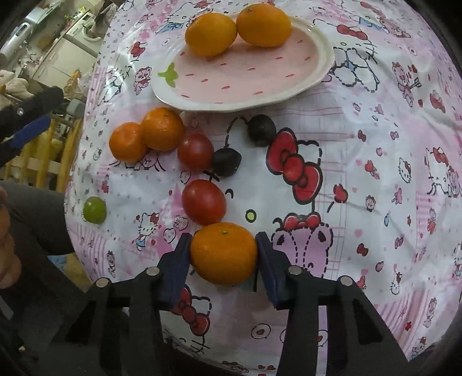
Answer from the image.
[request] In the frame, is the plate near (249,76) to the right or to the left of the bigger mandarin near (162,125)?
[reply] Right.
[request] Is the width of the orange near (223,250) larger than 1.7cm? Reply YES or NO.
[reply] YES.
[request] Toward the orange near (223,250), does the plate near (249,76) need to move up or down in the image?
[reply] Down.
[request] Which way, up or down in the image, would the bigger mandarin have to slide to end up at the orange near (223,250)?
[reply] Down.
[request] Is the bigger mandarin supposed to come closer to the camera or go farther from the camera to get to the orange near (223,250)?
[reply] Closer.
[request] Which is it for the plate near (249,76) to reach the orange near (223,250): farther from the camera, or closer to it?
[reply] Closer.
